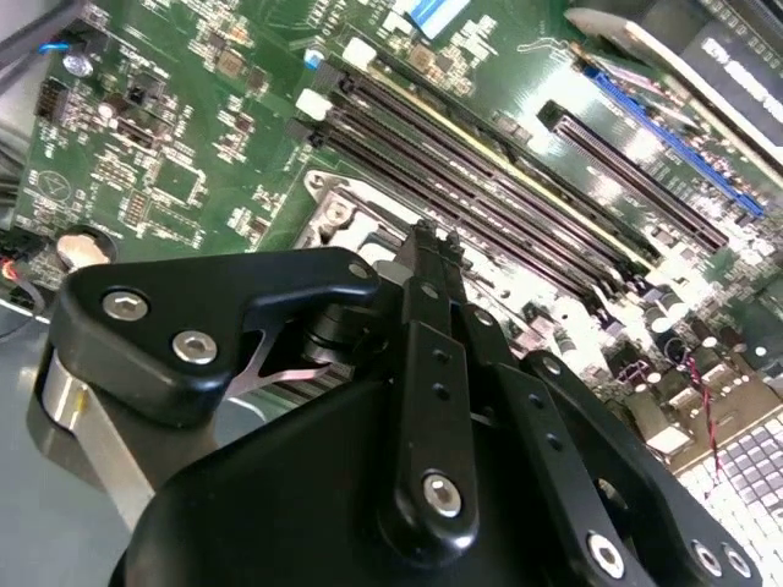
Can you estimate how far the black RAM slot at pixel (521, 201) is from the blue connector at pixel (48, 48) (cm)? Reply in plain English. Close to 16.0 cm.
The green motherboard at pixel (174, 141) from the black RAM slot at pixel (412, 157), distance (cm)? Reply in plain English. Somewhere around 8.7 cm.
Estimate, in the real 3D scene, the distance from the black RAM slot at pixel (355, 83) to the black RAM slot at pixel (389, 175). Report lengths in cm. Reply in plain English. Just about 3.7 cm.
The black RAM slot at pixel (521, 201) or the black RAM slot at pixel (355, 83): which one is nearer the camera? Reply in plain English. the black RAM slot at pixel (355, 83)
